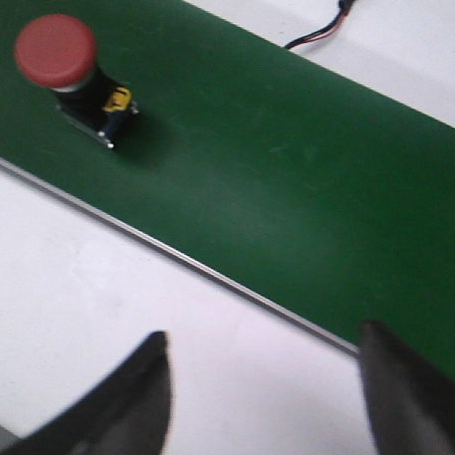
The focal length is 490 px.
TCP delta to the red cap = 10.1 centimeters left, 7.0 centimeters up, 15.4 centimeters forward.
